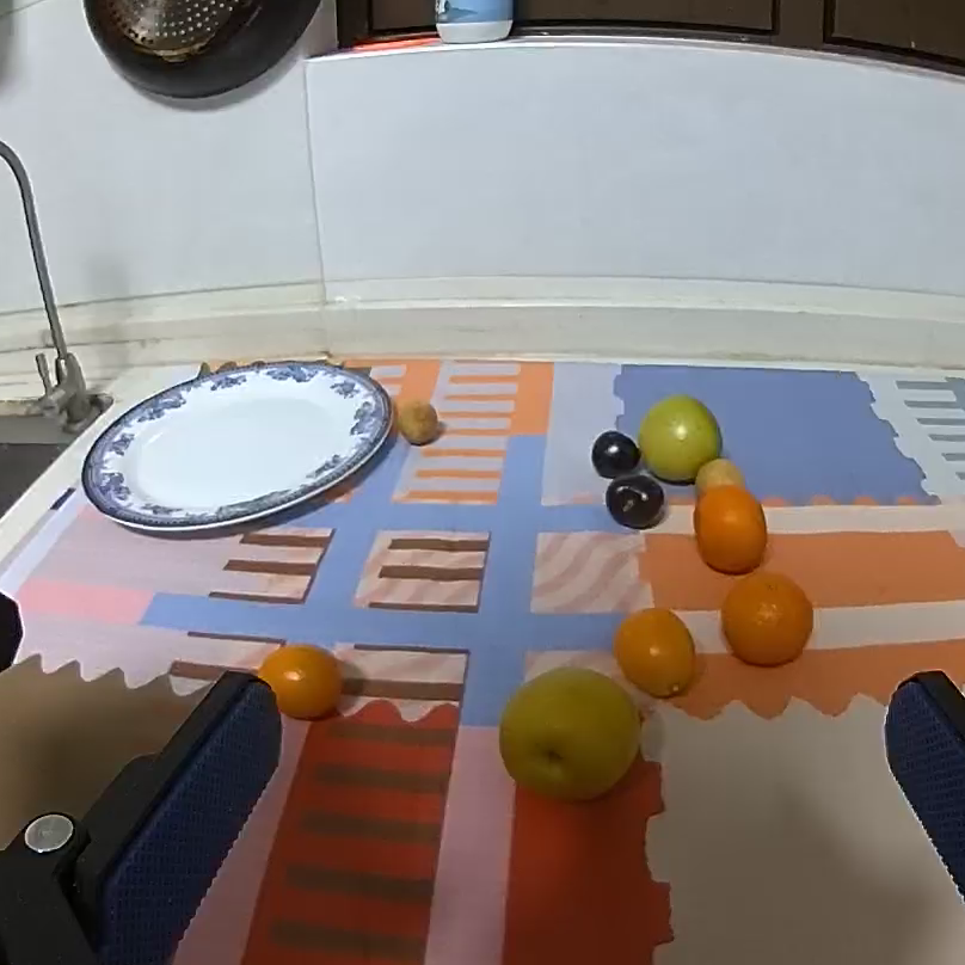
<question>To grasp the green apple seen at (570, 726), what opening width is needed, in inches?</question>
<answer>approximately 1.9 inches</answer>
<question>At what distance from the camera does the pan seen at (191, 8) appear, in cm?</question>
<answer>approximately 40.8 centimeters</answer>
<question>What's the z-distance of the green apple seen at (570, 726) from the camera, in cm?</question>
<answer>approximately 23.1 centimeters</answer>
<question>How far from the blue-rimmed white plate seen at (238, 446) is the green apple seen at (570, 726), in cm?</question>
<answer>approximately 33.7 centimeters</answer>
